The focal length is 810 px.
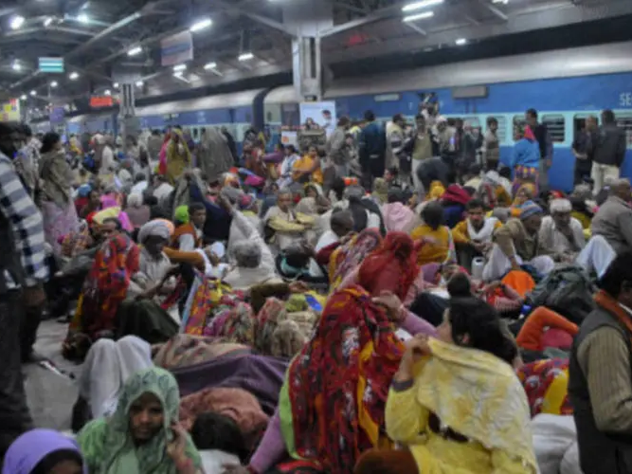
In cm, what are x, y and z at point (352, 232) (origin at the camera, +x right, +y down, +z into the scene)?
(28, -3, 622)

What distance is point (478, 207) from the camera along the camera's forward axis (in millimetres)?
7057

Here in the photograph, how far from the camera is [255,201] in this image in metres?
9.88

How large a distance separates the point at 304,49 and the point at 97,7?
8.90 meters

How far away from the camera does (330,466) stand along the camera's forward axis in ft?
10.1

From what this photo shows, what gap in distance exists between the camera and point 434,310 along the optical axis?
4750 mm

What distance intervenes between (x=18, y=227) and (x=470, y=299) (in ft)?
6.49

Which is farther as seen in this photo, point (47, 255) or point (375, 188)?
point (375, 188)

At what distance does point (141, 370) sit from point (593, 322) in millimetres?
1531

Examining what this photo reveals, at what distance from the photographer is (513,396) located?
2280 mm

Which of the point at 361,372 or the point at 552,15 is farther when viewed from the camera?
the point at 552,15

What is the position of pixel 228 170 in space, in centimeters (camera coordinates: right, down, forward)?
(-146, -112, 1365)

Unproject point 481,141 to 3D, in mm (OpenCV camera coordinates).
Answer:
(2706, -1554, 13226)

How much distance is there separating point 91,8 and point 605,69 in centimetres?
1664

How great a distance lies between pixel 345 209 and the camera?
731 centimetres

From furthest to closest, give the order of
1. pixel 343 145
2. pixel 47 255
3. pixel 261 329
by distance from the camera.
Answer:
pixel 343 145 > pixel 47 255 > pixel 261 329

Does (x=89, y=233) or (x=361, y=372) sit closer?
(x=361, y=372)

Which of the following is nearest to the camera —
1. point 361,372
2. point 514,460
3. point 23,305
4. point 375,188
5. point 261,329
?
point 514,460

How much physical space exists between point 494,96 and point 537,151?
281 centimetres

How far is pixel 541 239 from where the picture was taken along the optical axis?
6.56 metres

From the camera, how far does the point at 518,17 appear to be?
15703 mm

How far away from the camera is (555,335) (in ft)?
13.6

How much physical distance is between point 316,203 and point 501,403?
681 centimetres
